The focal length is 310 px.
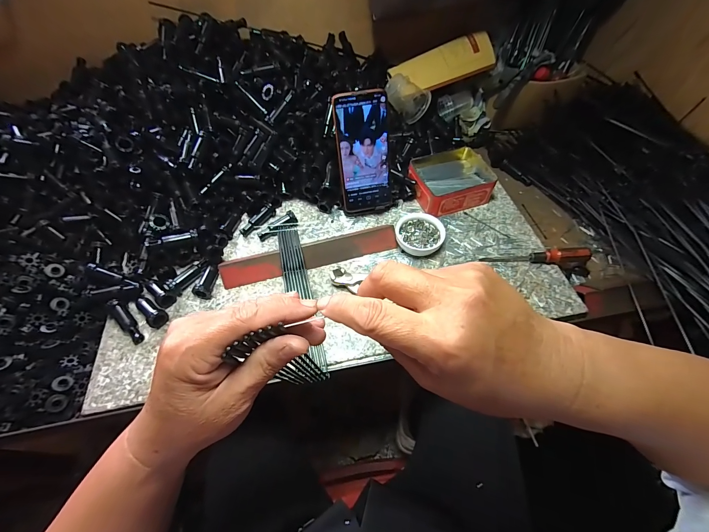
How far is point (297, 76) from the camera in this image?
533 mm

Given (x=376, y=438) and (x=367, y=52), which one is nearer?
(x=367, y=52)

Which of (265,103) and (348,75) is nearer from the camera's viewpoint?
(265,103)

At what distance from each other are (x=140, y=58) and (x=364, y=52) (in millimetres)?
413

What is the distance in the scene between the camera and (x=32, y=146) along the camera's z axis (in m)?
0.45

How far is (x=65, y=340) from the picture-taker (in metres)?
0.39

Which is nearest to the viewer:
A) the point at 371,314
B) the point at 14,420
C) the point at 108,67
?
the point at 371,314

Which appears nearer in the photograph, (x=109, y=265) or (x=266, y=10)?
(x=109, y=265)

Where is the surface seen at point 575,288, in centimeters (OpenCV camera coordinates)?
(31.3, 3.2, 43.6)

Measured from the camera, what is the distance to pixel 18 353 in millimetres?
374

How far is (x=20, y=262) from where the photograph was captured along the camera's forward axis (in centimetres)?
41.3

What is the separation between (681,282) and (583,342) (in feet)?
1.32

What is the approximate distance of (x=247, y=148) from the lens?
1.615ft

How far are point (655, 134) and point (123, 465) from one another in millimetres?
819

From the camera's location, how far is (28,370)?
369mm

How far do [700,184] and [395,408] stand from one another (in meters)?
0.84

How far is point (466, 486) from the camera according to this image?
1.399ft

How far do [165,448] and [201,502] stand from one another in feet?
1.26

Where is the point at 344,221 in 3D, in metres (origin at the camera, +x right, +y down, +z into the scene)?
(-0.016, -0.075, 0.516)

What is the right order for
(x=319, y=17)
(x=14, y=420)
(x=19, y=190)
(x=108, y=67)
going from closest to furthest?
(x=14, y=420), (x=19, y=190), (x=108, y=67), (x=319, y=17)

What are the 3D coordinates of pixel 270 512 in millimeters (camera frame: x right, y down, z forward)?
(-109, 319, 399)

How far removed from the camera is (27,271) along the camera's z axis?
0.41 metres

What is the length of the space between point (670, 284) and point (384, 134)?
0.44m
